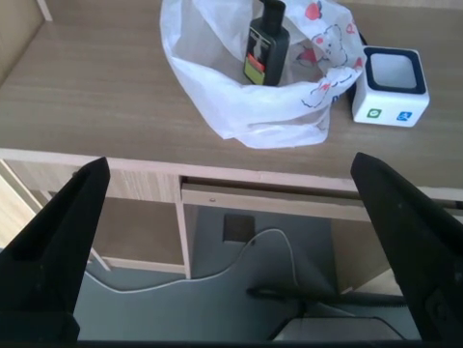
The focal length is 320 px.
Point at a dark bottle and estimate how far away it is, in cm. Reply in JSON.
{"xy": [269, 35], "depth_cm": 44.7}
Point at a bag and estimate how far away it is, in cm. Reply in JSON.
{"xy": [273, 117], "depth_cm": 40.4}
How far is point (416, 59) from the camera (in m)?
0.47
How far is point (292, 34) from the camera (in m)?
0.51
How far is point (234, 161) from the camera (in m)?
0.44
